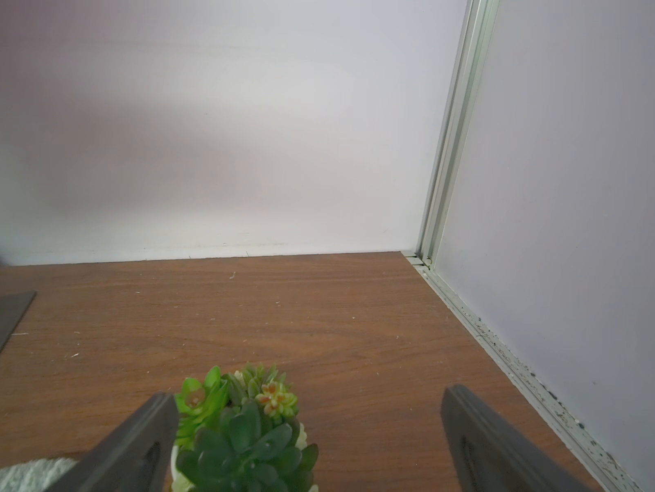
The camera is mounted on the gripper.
Measured in the wrist cam image, the cloth at pixel x=1, y=475's vertical distance from the end effector's aim line is 13.1 cm down.
The side-to-side move that centers the gripper on the cloth at pixel x=1, y=475 is 20.8 cm to the left.
Measured at the fingertips, my distance to the small potted succulent at pixel x=247, y=435 is 6.8 cm.
For the fingertips to be even with the cloth at pixel x=1, y=475, the arm must advance 4.2 cm.
